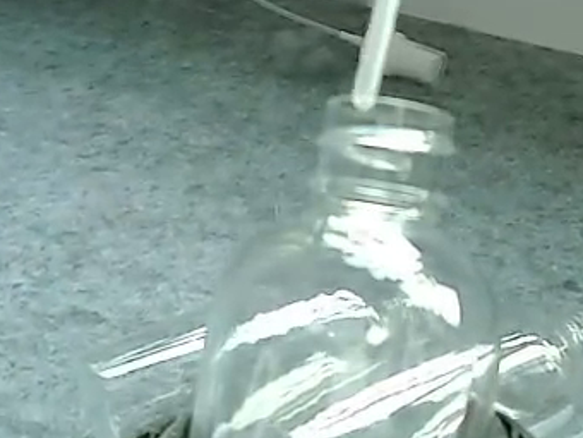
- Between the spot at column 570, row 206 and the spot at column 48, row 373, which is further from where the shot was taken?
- The farther one is the spot at column 570, row 206.
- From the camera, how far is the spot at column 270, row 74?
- Close to 407 mm.
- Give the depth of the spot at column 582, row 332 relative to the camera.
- About 262 mm.
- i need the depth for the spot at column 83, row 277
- Roughly 284 mm from the viewpoint.
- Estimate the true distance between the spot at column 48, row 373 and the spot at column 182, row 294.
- Looks like 54 mm.
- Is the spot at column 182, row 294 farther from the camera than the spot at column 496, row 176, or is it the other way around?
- The spot at column 496, row 176, I'd say.
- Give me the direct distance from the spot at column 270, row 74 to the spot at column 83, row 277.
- Estimated: 168 mm.
